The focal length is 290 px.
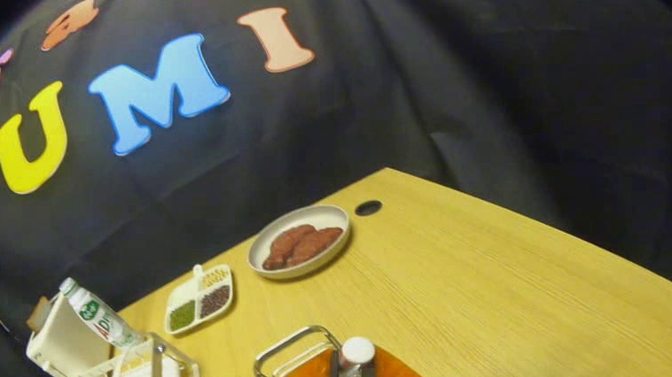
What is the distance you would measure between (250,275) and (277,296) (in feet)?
0.365

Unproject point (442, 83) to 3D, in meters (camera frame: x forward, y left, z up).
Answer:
(0.837, -0.328, 0.402)

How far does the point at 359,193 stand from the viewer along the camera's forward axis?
713mm

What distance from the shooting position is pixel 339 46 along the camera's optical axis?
0.871 metres

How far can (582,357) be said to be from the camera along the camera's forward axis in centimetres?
13.4

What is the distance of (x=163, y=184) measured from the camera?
27.52 inches

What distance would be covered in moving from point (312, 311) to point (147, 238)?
24.00 inches

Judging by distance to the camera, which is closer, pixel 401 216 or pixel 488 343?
pixel 488 343

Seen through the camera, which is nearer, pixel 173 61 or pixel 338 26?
pixel 173 61

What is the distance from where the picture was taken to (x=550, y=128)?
0.616m

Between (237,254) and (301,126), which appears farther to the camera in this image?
(301,126)

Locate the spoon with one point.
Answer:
(355, 355)

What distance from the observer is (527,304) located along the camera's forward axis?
22.5 cm

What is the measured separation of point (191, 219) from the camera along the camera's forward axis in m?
0.738

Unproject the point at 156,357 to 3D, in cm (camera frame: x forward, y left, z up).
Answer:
(22.7, 21.2, -20.3)

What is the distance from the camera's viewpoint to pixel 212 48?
0.712 metres

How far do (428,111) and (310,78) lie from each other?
0.397m

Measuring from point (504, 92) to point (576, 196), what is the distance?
0.402 metres
